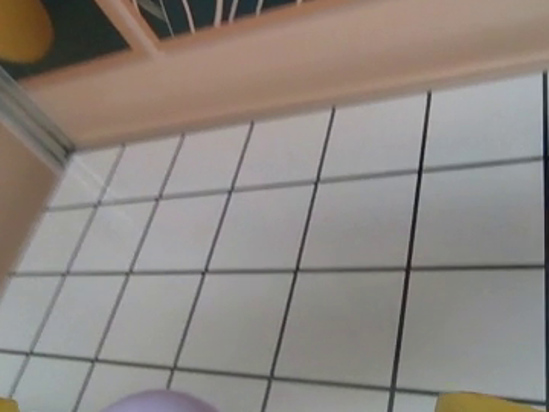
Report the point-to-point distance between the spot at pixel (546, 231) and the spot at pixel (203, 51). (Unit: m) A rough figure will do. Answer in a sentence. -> That's roughly 0.40m.
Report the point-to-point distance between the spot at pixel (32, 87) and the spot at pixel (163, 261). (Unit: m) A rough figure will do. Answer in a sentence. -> That's roughly 0.36m.
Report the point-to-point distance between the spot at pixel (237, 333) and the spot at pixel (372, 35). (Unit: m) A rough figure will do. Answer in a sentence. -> That's roughly 0.32m.
